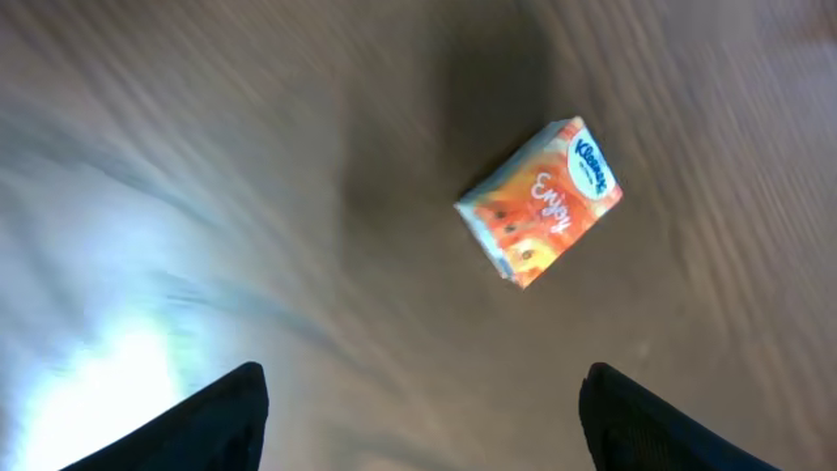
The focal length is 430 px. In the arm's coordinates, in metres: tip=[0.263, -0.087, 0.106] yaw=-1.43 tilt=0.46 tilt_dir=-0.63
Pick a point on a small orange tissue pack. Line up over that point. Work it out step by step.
Small orange tissue pack: pixel (539, 202)
Where the gripper would land: (340, 274)
Error right in the image ≈ 0.088 m
Error up in the image ≈ 0.037 m
Image right, in the arm's axes = (cos(yaw), sin(yaw)) = (cos(-1.43), sin(-1.43)) = (0.140, -0.990)
Image up, in the arm's axes = (-sin(yaw), cos(yaw)) = (0.990, 0.140)
Move = error right · image right + error up · image up = 0.088 · (0.140, -0.990) + 0.037 · (0.990, 0.140) = (0.049, -0.082) m
Goal = tip + move = (0.263, -0.087) + (0.049, -0.082) = (0.312, -0.169) m
Length of the move = √(0.049² + (-0.082)²) = 0.096 m
Lined up before moving (within 0.02 m)? 0.096 ≥ 0.02, so no
